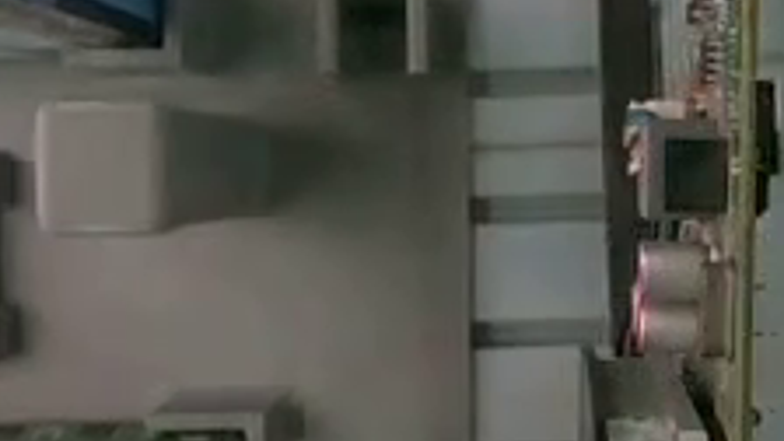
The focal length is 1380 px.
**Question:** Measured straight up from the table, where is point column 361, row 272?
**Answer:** ~0.0 cm

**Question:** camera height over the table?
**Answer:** ~44.0 cm

